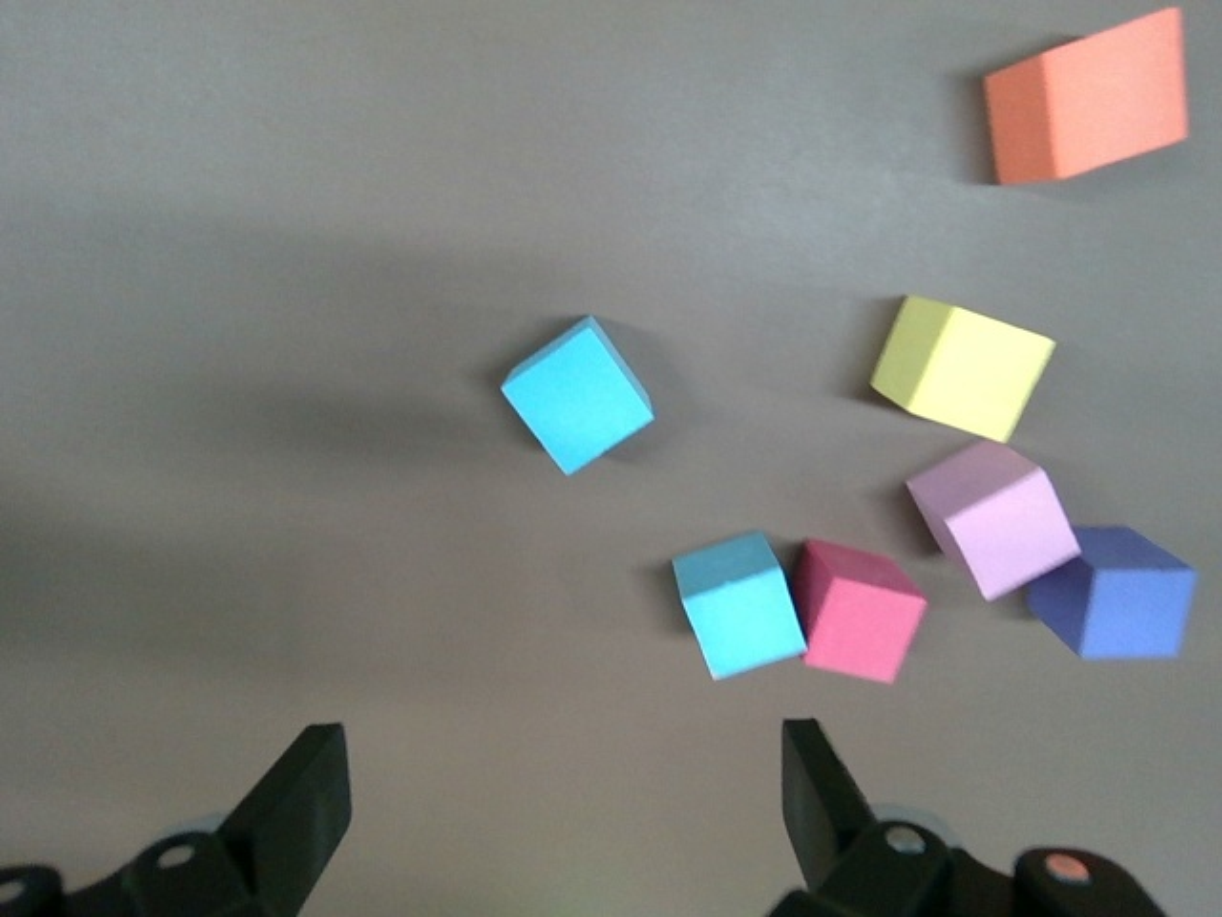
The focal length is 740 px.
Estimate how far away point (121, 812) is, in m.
0.544
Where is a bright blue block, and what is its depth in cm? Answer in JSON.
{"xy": [1117, 602], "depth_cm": 43.4}
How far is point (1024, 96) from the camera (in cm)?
37.5
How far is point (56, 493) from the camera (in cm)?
47.0
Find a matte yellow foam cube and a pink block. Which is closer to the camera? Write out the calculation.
Matte yellow foam cube: pixel (957, 367), depth: about 39.2 cm
Pink block: pixel (860, 606), depth: about 43.9 cm
Comparison: 39.2 < 43.9
Answer: matte yellow foam cube
